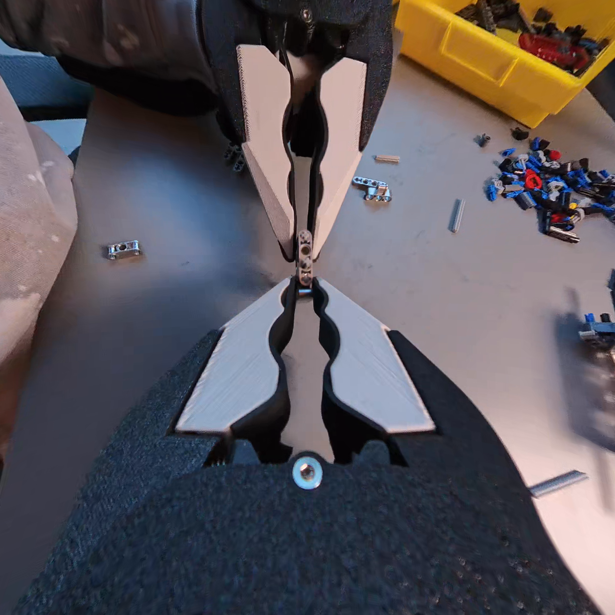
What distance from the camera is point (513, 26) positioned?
0.358 metres

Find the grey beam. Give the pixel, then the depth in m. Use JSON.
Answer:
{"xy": [305, 253], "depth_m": 0.148}

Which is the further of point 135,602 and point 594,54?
point 594,54

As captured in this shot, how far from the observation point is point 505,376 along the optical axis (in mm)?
182

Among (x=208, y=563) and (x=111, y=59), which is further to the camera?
(x=111, y=59)

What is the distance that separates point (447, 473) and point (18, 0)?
419 mm

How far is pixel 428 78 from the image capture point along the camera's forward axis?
1.019 ft

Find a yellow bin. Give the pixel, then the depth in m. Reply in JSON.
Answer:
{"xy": [482, 66], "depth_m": 0.269}

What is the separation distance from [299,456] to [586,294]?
262 millimetres

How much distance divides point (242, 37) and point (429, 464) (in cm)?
18.1

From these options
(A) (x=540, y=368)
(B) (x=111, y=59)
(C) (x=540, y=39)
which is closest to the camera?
(A) (x=540, y=368)

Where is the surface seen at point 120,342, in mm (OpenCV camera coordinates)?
(-122, 23, 168)

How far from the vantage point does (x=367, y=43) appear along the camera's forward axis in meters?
0.130

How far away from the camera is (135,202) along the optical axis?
209 mm

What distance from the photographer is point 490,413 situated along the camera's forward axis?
0.172m

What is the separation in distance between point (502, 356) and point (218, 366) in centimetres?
20.1

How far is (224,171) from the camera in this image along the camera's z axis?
0.755 ft

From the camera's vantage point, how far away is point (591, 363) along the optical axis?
0.191 meters

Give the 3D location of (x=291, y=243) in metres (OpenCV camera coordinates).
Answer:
(-0.009, -0.037, 0.149)

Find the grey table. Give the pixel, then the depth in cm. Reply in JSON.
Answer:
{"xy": [166, 316], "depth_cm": 17.7}
